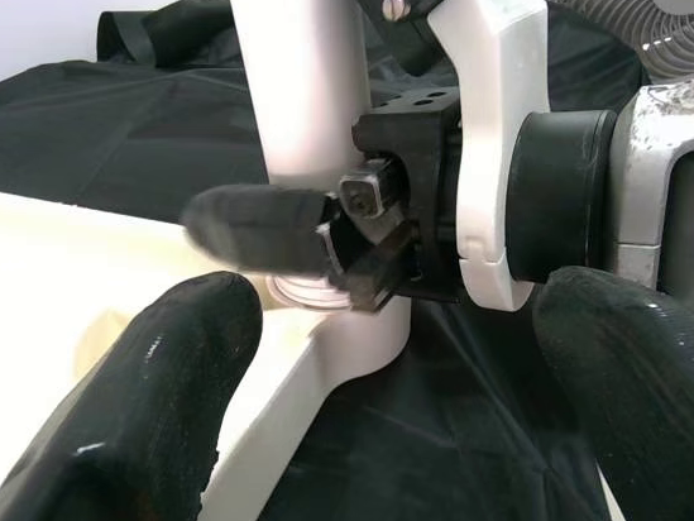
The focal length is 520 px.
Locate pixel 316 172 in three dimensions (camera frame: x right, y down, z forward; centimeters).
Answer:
(-0.9, -2.5, 15.2)

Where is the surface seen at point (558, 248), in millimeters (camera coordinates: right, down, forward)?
(47, -2, 114)

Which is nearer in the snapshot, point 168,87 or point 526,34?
point 526,34

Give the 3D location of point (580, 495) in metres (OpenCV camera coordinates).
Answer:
(0.076, 0.076, 0.165)

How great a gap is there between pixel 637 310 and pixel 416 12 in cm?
7.4

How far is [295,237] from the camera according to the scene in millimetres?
133

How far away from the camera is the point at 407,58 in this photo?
0.387 feet

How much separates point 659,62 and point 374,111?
1.256ft

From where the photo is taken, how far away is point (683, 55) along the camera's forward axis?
39.9 cm

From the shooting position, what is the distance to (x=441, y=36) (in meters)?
0.11

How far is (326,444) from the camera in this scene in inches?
7.49

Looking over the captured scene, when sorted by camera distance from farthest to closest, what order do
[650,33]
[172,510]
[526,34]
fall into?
[650,33]
[526,34]
[172,510]

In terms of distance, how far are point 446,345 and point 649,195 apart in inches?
5.05

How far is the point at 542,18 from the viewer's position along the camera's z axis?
0.364 ft

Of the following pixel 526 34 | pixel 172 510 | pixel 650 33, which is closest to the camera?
pixel 172 510

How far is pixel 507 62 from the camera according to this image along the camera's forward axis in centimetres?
10.8

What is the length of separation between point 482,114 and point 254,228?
0.07 meters

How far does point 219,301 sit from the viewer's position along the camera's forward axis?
0.08 metres

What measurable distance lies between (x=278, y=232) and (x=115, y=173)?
26.4 cm

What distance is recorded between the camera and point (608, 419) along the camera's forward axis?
0.250ft

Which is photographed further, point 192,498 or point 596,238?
point 596,238

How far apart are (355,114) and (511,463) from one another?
0.13m
